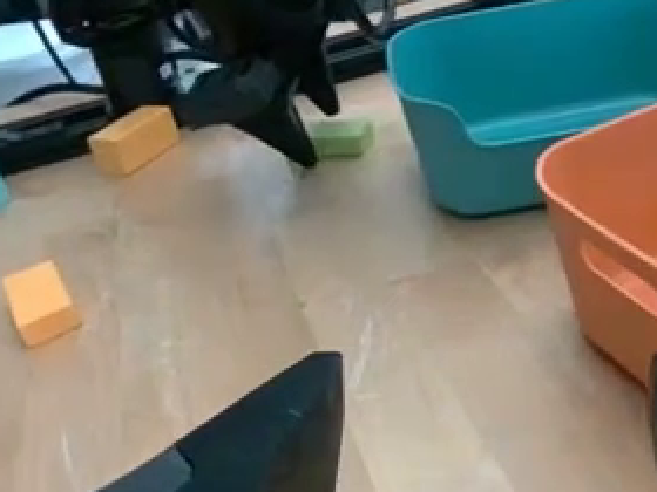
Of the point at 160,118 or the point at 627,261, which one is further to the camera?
the point at 160,118

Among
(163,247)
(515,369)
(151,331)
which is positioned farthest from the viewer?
(163,247)

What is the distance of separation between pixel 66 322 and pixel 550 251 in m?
0.260

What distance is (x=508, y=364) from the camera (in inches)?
12.88

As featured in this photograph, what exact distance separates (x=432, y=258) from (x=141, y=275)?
0.570 feet

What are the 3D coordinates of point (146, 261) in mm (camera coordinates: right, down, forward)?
(-107, 9, 476)

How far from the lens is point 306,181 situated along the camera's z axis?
0.520 metres

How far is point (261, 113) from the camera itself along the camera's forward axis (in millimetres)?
500

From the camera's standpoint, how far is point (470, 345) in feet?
1.127

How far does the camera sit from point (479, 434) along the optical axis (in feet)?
0.976

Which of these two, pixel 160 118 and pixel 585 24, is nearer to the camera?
pixel 585 24

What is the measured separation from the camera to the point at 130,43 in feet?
2.036

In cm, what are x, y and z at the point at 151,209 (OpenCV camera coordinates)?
(-11.7, -2.4, 53.5)

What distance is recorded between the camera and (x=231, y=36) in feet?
1.585

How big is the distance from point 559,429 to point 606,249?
7.8cm

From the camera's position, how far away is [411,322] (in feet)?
1.203

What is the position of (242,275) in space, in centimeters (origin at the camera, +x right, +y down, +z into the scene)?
(-4.6, 1.7, 43.9)

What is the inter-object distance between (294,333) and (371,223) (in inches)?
4.06

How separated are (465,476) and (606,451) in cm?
5.4

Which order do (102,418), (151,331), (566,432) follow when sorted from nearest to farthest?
(566,432) < (102,418) < (151,331)

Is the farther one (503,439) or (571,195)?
(571,195)

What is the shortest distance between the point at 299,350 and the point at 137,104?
1.143ft

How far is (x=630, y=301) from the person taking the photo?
0.265 m
